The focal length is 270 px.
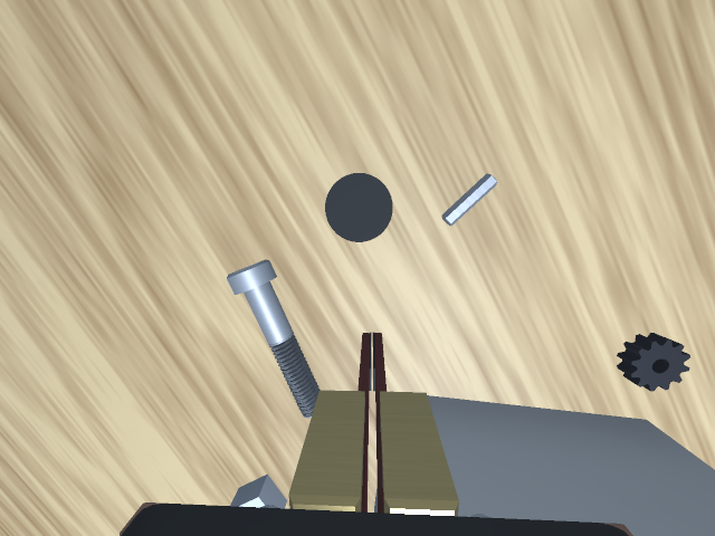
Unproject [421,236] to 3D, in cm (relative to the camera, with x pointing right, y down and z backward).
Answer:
(3.7, -1.9, -16.0)

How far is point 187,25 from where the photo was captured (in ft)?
0.474

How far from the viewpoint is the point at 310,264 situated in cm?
16.6

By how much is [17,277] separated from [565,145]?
33.8 cm

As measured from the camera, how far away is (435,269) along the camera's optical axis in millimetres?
163

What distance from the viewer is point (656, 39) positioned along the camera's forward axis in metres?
0.137

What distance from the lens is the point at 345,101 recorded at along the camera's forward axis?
0.486 feet

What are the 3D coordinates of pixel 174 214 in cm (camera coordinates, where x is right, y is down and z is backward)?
(-10.9, -3.2, -16.4)

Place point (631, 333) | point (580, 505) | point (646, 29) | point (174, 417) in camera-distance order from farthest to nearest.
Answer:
point (174, 417), point (631, 333), point (646, 29), point (580, 505)

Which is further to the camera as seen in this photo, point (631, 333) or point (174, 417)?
point (174, 417)

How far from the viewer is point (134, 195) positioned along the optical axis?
0.163 meters

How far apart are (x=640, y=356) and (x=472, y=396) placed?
0.097 meters

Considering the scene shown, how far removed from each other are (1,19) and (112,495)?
309 millimetres

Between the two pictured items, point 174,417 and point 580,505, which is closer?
point 580,505

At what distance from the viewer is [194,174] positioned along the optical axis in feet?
0.521

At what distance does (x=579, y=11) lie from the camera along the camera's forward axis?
0.136 metres

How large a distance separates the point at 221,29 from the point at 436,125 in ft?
0.406
